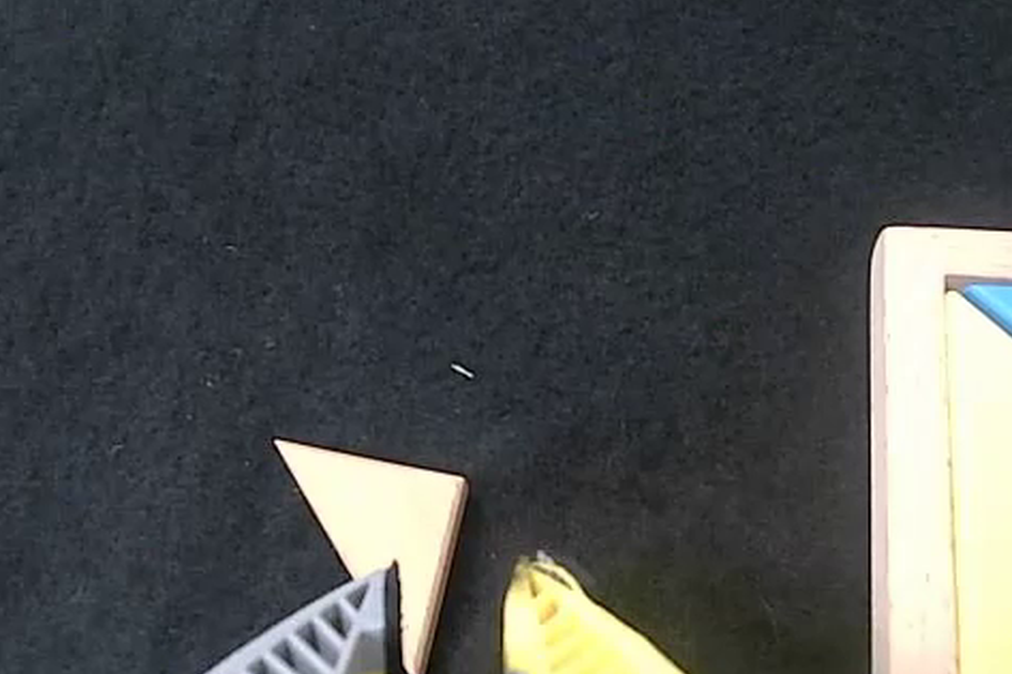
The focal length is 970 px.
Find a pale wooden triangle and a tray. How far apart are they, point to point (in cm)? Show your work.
Pale wooden triangle: pixel (381, 518), depth ~ 16.2 cm
Tray: pixel (906, 568), depth ~ 15.1 cm
Difference across the image ~ 8.2 cm
Depth difference = 16.2 - 15.1 = 1.1 cm
Straight-line distance = sqrt(difference across the image**2 + depth difference**2) = sqrt(8.2**2 + 1.1**2) = 8.3 cm
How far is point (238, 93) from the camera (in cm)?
21.0
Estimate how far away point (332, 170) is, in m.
0.20
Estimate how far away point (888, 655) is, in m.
0.15
